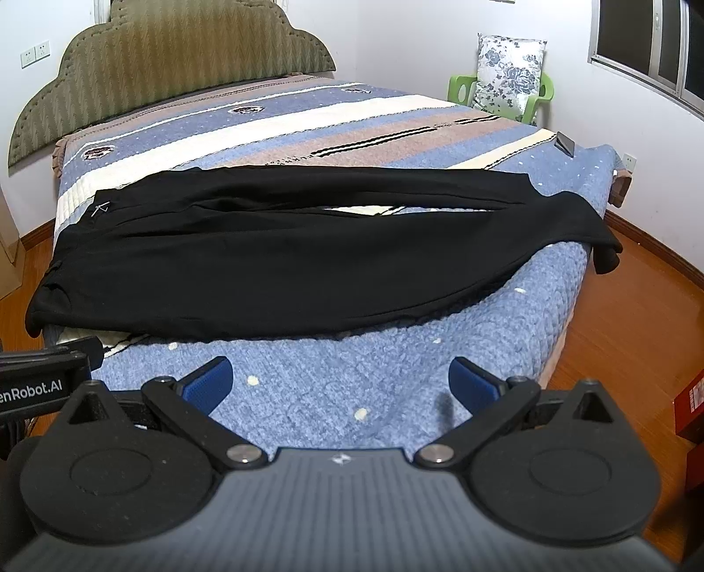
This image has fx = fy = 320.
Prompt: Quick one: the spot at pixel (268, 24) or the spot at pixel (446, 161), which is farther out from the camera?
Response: The spot at pixel (268, 24)

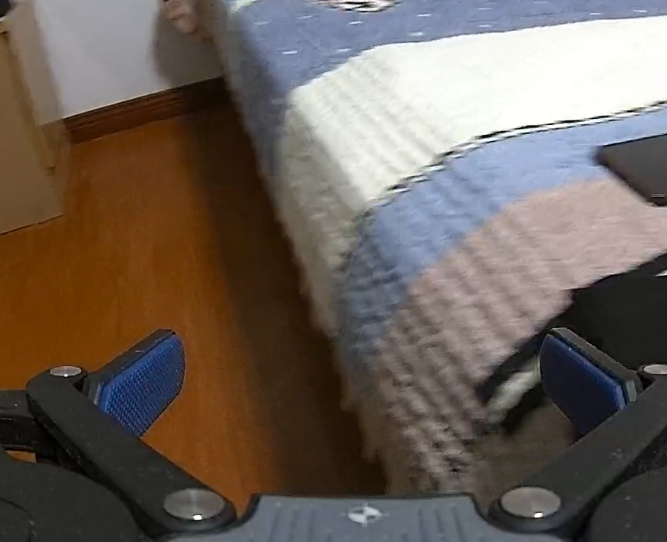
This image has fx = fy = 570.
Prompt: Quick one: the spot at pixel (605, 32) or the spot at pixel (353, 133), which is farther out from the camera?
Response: The spot at pixel (605, 32)

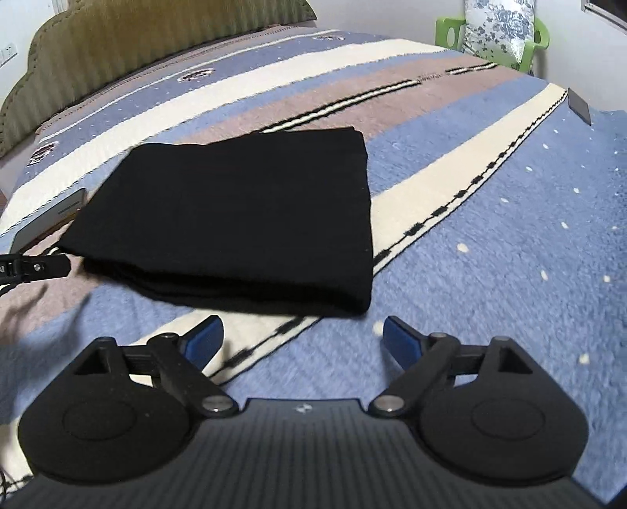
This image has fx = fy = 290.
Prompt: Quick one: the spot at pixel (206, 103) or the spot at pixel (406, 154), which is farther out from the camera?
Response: The spot at pixel (206, 103)

